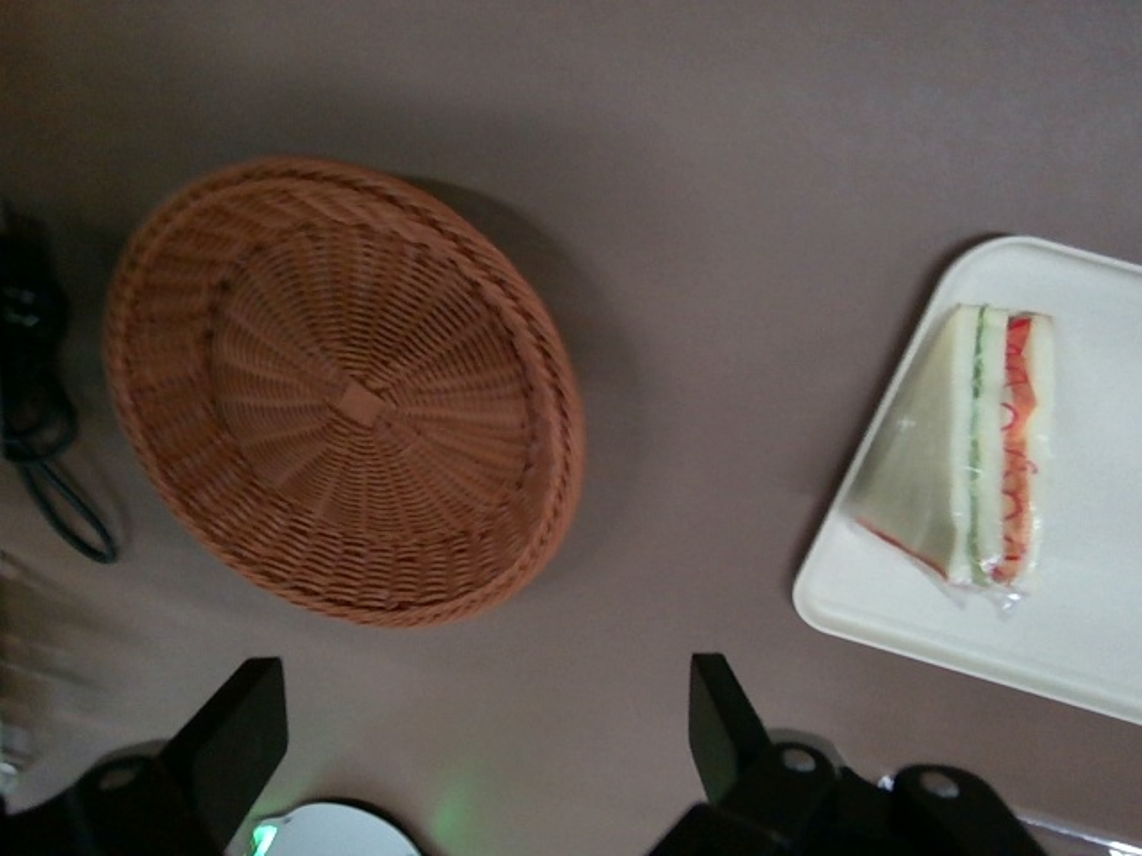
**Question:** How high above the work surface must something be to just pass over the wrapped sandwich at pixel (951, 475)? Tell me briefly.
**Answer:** Its top is 10.8 cm up.

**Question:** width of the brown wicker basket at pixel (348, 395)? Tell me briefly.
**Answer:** It measures about 28.6 cm.

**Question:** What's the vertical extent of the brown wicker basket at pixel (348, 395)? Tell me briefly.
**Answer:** I'd say 6.0 cm.

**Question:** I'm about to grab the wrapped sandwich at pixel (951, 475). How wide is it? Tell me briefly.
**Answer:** About 8.6 cm.

